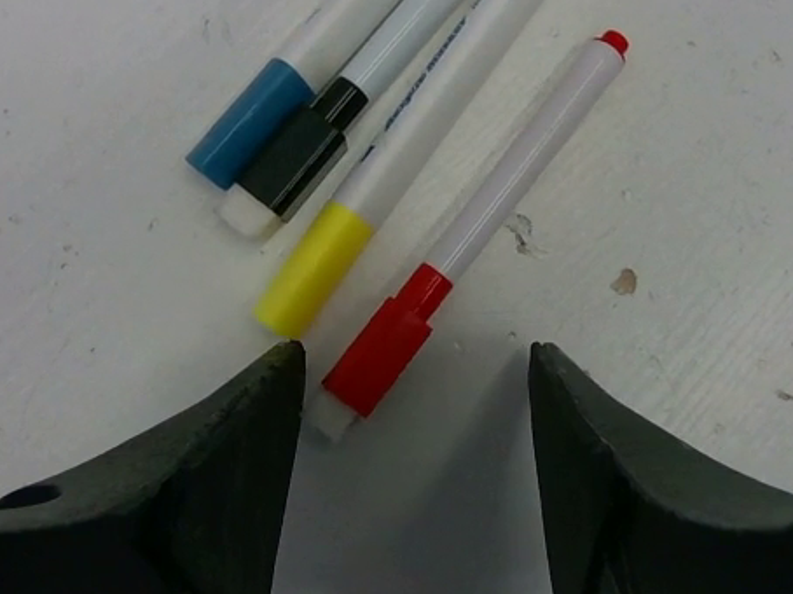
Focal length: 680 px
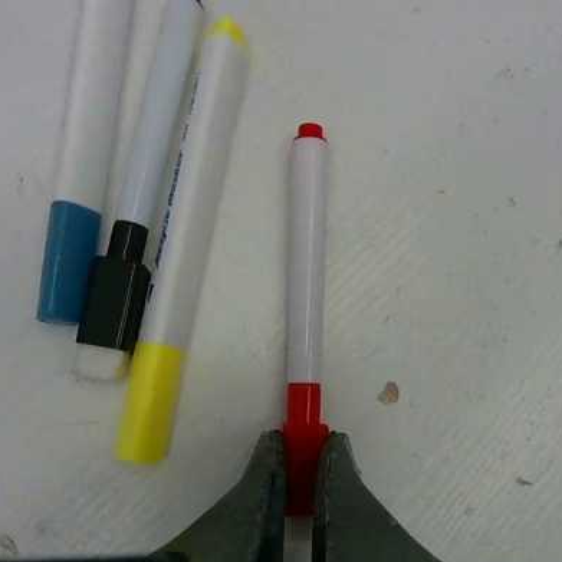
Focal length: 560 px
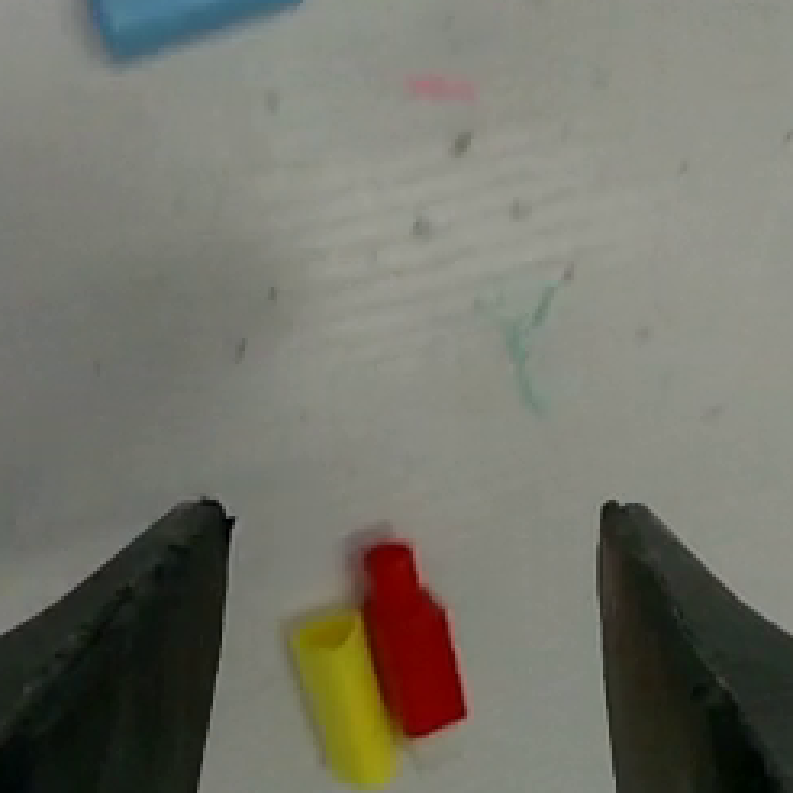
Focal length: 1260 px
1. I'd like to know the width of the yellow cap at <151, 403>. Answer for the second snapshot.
12 mm
